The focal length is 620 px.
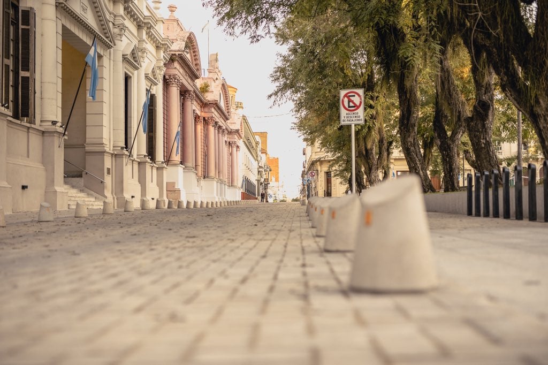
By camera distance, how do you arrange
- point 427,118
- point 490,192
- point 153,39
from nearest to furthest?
point 490,192 → point 427,118 → point 153,39

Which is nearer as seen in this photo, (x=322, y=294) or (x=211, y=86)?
(x=322, y=294)

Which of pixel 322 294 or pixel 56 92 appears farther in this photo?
pixel 56 92

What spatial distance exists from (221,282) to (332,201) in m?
3.72

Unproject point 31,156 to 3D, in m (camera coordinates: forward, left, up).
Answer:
(20.52, 7.98, 0.86)

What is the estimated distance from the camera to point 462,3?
522 inches

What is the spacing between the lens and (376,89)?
26312 mm

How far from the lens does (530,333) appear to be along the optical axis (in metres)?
3.11

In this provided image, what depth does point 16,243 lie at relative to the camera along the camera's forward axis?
9305mm

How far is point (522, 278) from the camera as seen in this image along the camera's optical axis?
4863 millimetres

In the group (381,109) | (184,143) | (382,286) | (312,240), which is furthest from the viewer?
(184,143)

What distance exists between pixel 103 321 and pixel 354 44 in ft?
51.0

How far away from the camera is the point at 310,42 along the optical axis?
2038 cm

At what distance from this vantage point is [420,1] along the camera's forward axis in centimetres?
1390

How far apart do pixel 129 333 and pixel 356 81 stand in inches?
948

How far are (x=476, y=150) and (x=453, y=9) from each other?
5.04 m

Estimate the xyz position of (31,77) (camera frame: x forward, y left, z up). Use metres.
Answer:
(20.66, 8.04, 3.47)

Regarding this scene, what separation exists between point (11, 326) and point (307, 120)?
89.1 feet

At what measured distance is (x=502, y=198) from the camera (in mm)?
14656

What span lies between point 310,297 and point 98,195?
24494mm

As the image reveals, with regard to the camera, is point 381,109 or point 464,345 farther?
point 381,109

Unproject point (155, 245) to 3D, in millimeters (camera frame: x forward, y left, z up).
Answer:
(8617, 1634, -878)

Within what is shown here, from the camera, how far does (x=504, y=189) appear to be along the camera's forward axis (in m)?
14.0
